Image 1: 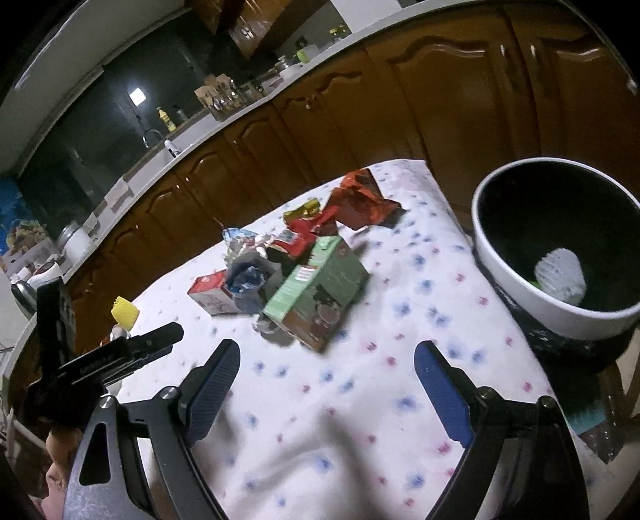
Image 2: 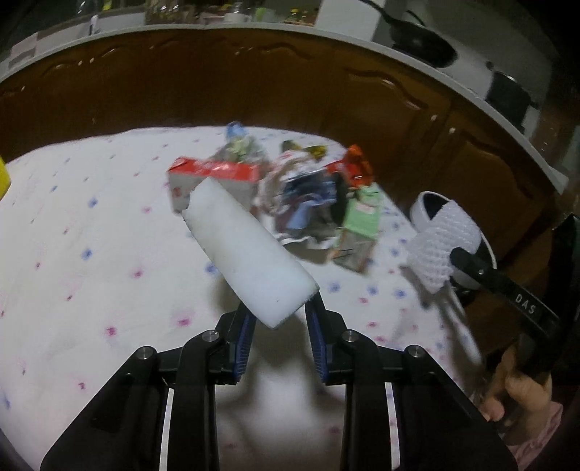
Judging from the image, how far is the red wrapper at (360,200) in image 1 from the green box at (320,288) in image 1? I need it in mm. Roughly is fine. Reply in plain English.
Around 116 mm.
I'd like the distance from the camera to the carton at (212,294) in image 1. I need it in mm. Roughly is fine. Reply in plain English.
Roughly 262 mm.
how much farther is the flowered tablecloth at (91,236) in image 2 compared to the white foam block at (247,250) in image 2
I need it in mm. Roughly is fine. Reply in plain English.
The flowered tablecloth at (91,236) in image 2 sits 63 mm further back.
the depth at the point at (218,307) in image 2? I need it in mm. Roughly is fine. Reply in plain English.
Depth: 153 mm.
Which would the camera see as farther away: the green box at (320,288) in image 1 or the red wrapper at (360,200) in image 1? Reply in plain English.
It's the red wrapper.
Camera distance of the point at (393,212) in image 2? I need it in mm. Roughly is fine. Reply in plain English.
About 289 mm.
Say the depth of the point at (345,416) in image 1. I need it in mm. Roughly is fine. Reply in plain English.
Around 139 mm.
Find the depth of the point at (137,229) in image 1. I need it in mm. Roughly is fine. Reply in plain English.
Its depth is about 1109 mm.
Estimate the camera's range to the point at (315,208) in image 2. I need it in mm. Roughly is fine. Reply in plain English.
Close to 187 mm.
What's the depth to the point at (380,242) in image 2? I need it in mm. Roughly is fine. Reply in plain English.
I'd say 246 mm.
